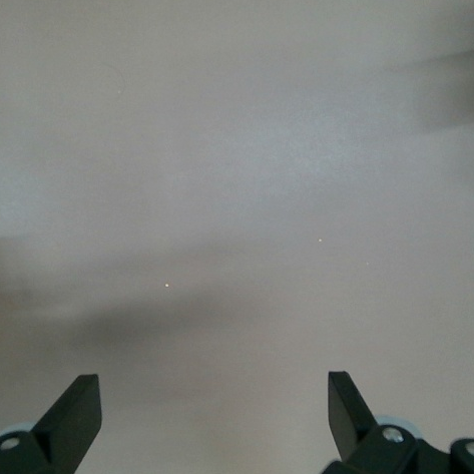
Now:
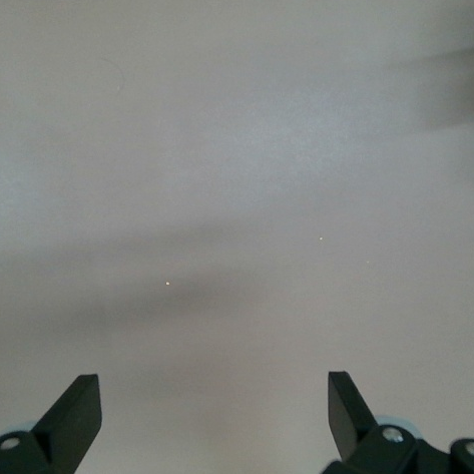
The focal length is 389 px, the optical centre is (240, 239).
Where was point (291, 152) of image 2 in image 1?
[290, 154]
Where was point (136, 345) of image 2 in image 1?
[137, 347]
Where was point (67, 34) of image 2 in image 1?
[70, 40]
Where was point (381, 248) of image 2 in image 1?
[380, 249]
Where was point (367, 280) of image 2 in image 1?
[367, 281]
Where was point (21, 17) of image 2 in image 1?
[25, 24]
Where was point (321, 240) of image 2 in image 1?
[320, 241]
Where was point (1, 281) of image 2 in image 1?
[3, 283]
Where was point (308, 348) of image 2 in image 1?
[308, 350]
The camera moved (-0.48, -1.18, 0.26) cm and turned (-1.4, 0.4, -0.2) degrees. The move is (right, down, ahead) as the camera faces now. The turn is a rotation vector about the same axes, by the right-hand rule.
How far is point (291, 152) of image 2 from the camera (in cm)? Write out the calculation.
Match in image 1: (290, 154)
Lens distortion: small
Corrected for the turn = (290, 154) rotated by (1.4, -0.4, 0.2) degrees = (288, 144)
Parallax in y = 144 - 152 = -8 px, too small to triangulate
Estimated depth ≈ 57.1 cm
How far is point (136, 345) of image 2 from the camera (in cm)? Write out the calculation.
Match in image 1: (137, 347)
Lens distortion: small
Corrected for the turn = (137, 347) rotated by (1.4, -0.4, 0.2) degrees = (134, 337)
Parallax in y = 337 - 345 = -8 px, too small to triangulate
Estimated depth ≈ 61.8 cm
